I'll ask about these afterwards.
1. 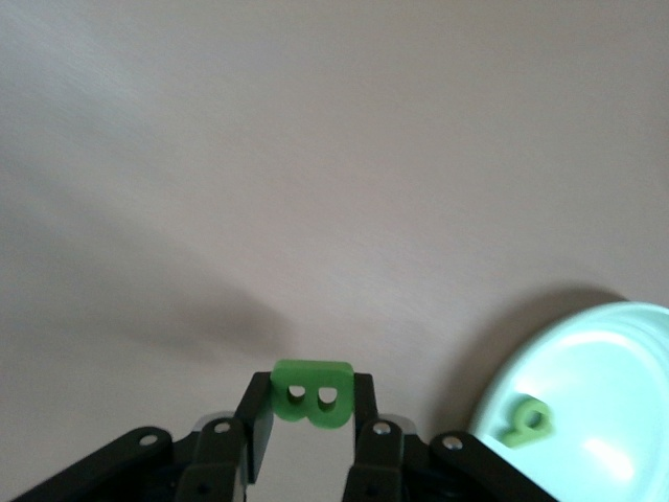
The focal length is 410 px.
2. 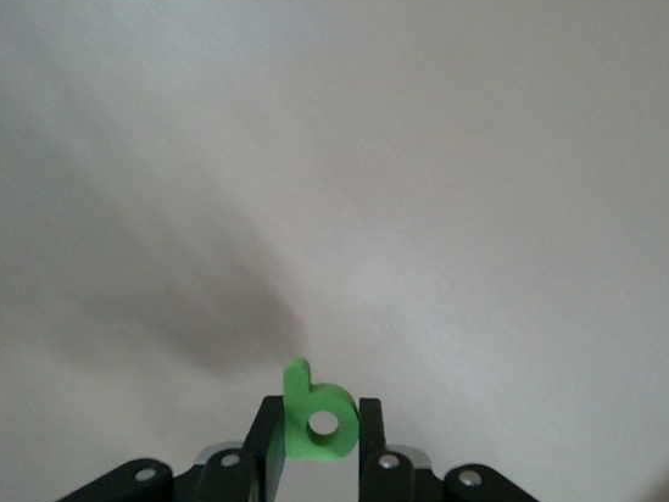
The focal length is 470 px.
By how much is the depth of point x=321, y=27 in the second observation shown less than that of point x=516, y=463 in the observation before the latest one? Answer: 66 mm
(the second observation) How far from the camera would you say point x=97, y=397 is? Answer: 189 mm
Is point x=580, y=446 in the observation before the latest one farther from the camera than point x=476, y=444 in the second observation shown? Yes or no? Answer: yes
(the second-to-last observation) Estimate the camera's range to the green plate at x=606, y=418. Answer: 266 mm
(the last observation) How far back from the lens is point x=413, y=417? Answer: 217 mm
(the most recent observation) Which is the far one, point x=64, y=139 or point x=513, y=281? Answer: point x=513, y=281
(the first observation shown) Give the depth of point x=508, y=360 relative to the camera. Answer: 247 mm
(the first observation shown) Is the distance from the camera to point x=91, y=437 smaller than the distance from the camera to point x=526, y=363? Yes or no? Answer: yes
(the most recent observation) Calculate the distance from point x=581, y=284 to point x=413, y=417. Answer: 103 mm
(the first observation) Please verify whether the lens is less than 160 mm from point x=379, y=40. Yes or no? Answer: no
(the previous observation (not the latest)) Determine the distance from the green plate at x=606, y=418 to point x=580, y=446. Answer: 26 mm
